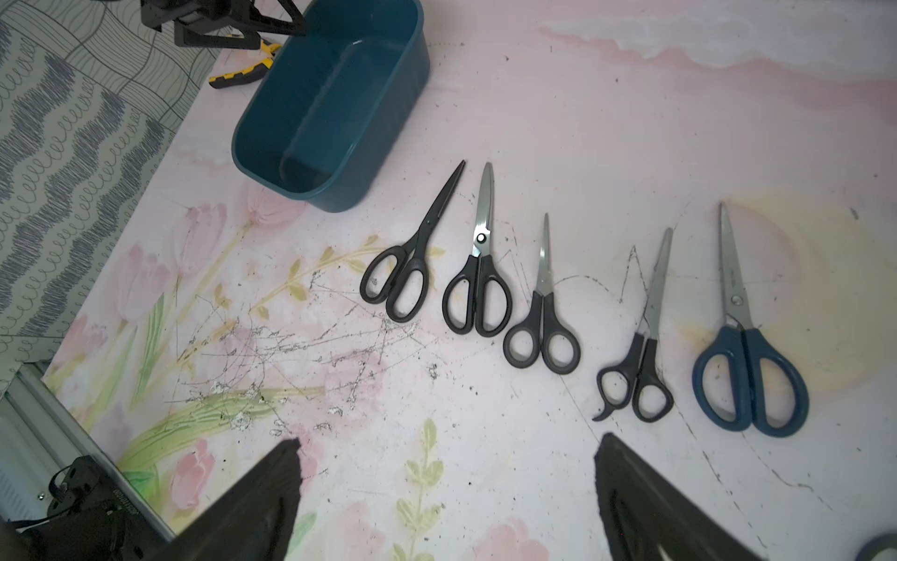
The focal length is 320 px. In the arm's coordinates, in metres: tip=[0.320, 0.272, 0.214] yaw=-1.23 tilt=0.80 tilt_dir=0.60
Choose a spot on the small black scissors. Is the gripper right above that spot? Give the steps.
Small black scissors: at (409, 263)
Spot straight below the gripper: (501, 409)
Error right in the image ~ -0.088 m
Error up in the image ~ 0.130 m
Image right, in the arm's axes = (cos(yaw), sin(yaw)) = (cos(-1.23), sin(-1.23)) = (0.334, -0.942)
Image up, in the arm's axes = (-sin(yaw), cos(yaw)) = (0.942, 0.334)
Move = error right * image right + error up * image up = -0.088 * (0.334, -0.942) + 0.130 * (0.942, 0.334) = (0.093, 0.126) m
Goal = tip + move = (0.320, 0.272) + (0.093, 0.126) = (0.413, 0.398) m
Length of the move = sqrt(0.093**2 + 0.126**2) = 0.157 m
Lined up (within 0.02 m)? 0.157 >= 0.02, so no
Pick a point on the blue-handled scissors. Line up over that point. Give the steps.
Blue-handled scissors: at (739, 343)
Spot straight below the gripper: (501, 409)
Error right in the image ~ 0.180 m
Error up in the image ~ 0.049 m
Image right, in the arm's axes = (cos(yaw), sin(yaw)) = (cos(-1.23), sin(-1.23)) = (0.334, -0.942)
Image up, in the arm's axes = (-sin(yaw), cos(yaw)) = (0.942, 0.334)
Move = error right * image right + error up * image up = 0.180 * (0.334, -0.942) + 0.049 * (0.942, 0.334) = (0.106, -0.153) m
Goal = tip + move = (0.320, 0.272) + (0.106, -0.153) = (0.426, 0.119) m
Length of the move = sqrt(0.106**2 + (-0.153)**2) = 0.186 m
Lined up to begin with (within 0.02 m)? 0.186 >= 0.02, so no
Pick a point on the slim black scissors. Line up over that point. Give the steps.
Slim black scissors: at (637, 369)
Spot straight below the gripper: (501, 409)
Error right in the image ~ 0.110 m
Error up in the image ~ 0.032 m
Image right, in the arm's axes = (cos(yaw), sin(yaw)) = (cos(-1.23), sin(-1.23)) = (0.334, -0.942)
Image up, in the arm's axes = (-sin(yaw), cos(yaw)) = (0.942, 0.334)
Move = error right * image right + error up * image up = 0.110 * (0.334, -0.942) + 0.032 * (0.942, 0.334) = (0.067, -0.093) m
Goal = tip + move = (0.320, 0.272) + (0.067, -0.093) = (0.387, 0.179) m
Length of the move = sqrt(0.067**2 + (-0.093)**2) = 0.115 m
Lined up to begin with (within 0.02 m)? 0.115 >= 0.02, so no
